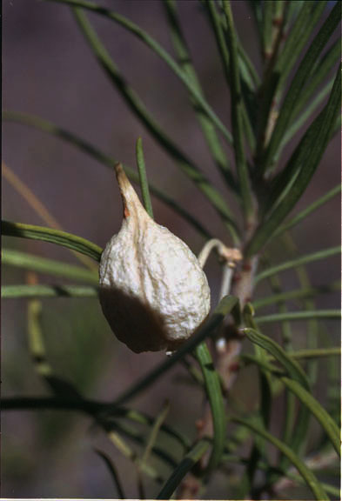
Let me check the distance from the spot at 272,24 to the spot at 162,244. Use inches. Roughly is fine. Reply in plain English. Roughly 5 inches.
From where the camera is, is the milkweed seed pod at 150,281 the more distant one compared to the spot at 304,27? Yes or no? No.
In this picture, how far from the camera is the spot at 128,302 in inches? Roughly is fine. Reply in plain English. It's about 8 inches away.
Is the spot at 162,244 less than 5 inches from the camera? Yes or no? No.
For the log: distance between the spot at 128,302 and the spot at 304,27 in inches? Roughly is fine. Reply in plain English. Approximately 5 inches.
